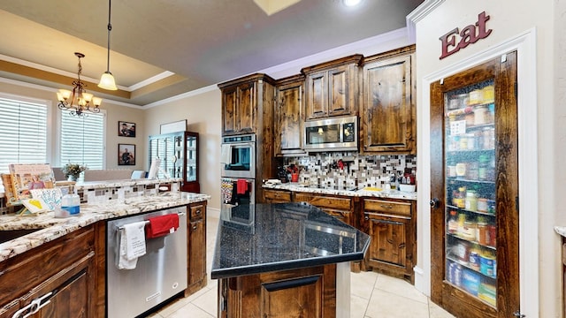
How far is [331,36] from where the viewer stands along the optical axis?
3.06 metres

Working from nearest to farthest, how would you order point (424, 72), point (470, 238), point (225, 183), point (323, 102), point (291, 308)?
point (291, 308), point (470, 238), point (424, 72), point (323, 102), point (225, 183)

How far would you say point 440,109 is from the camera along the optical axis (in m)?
2.01

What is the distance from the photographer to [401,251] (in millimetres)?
2400

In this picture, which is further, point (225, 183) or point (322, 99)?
point (225, 183)

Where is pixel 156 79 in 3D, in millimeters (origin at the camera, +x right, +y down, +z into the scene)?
(-2970, -1853, 5215)

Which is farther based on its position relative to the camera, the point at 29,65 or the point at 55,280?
the point at 29,65

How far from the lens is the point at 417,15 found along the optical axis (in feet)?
7.28

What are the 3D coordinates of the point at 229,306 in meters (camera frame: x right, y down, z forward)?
(-0.21, 0.59, 0.89)

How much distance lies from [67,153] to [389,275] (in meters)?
7.00

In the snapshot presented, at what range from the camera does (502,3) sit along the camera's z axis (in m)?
1.57

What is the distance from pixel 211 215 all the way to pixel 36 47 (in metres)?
4.29

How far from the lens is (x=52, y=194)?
5.23ft

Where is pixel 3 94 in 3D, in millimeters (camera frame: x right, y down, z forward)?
(-5523, -1269, 4410)

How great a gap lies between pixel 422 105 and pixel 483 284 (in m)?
1.60

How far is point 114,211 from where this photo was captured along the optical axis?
160 cm

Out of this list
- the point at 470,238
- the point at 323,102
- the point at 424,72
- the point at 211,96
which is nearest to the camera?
the point at 470,238

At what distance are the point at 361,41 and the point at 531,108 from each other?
2.31 m

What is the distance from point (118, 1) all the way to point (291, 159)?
2955 mm

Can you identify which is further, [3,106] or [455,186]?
[3,106]

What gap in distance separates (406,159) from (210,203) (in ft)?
13.3

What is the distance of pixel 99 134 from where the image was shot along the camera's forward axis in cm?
578

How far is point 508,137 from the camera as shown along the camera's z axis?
60.2 inches
